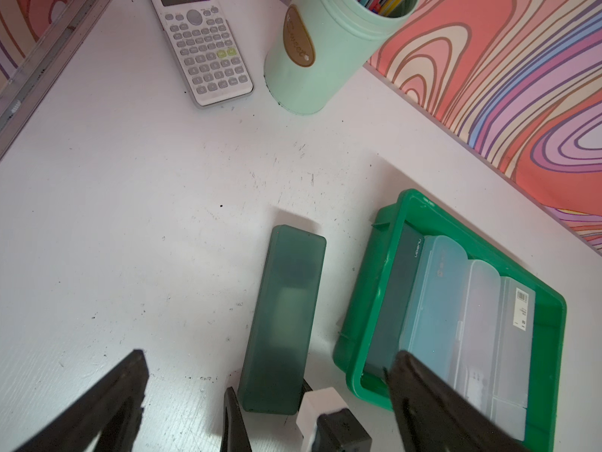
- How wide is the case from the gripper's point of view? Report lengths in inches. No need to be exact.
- Approximately 3 inches.
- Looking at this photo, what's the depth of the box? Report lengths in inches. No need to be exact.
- It's roughly 12 inches from the lens.
